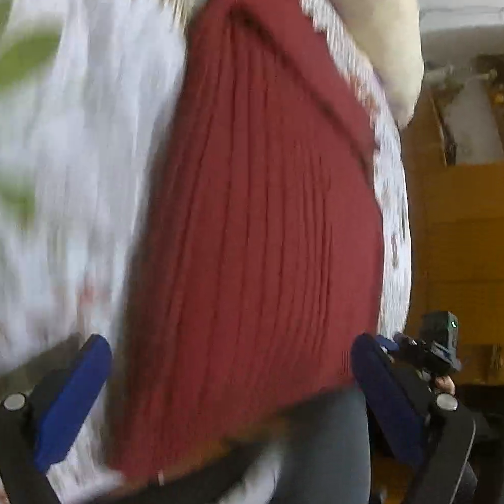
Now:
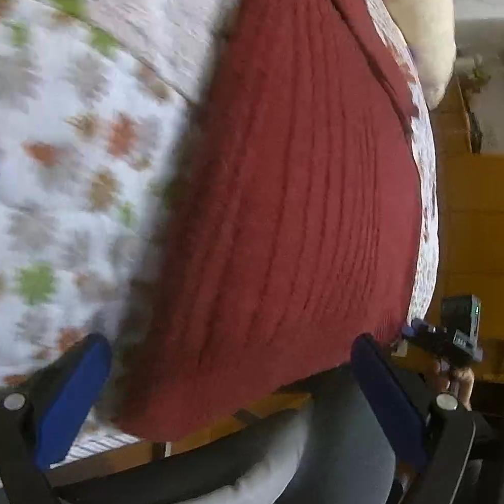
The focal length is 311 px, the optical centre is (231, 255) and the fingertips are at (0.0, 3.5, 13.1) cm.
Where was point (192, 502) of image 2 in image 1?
out of view
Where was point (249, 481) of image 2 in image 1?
[227, 501]
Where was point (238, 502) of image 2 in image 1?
out of view
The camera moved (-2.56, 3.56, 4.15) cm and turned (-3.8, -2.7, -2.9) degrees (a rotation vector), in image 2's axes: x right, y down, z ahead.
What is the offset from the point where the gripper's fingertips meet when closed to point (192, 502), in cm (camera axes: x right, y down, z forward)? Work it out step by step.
Match in image 1: out of view, so can't triangulate
Depth ≈ 23.2 cm
Right of the camera ≈ -3.9 cm
Down from the camera ≈ 24.3 cm
Offset = (right, down, depth) - fingertips = (-3.9, 24.3, 23.2) - (0.0, 3.5, 13.1) = (-3.9, 20.8, 10.1) cm
Would closing now pinch that exact spot? no
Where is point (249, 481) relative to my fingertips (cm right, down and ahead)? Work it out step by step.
Match in image 1: (227, 501)
Lens distortion: too large to triangulate
Depth ≈ 27.8 cm
Right of the camera ≈ 2.0 cm
Down from the camera ≈ 25.2 cm
Offset = (right, down, depth) - fingertips = (2.0, 25.2, 27.8) - (0.0, 3.5, 13.1) = (2.0, 21.7, 14.7) cm
Would closing now pinch that exact spot? no
